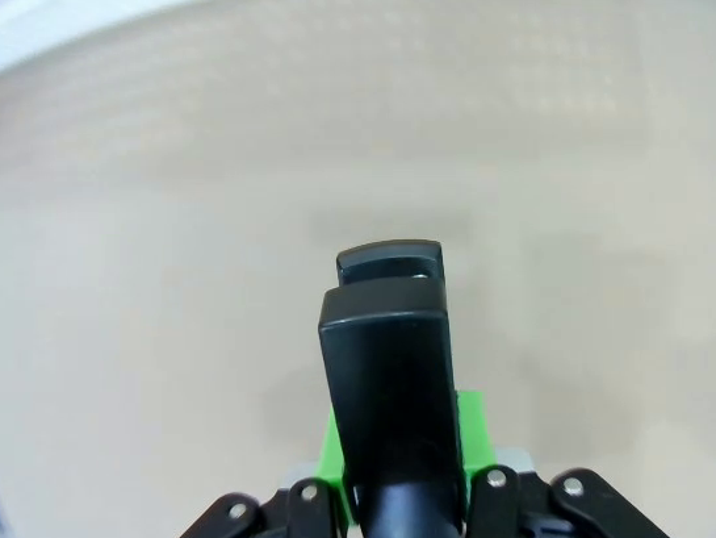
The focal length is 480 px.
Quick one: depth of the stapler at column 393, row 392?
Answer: 10.6 cm
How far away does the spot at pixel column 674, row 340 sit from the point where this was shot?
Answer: 22.0 cm
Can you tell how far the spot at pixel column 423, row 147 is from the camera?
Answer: 22.5 cm
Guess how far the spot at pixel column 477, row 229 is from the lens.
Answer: 22.7 cm
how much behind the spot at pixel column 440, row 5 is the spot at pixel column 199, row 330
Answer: 3.6 cm
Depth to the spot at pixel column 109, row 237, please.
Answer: 25.0 cm
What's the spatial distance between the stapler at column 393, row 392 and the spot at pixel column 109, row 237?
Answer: 21.4 cm
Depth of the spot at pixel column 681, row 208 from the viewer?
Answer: 21.2 cm
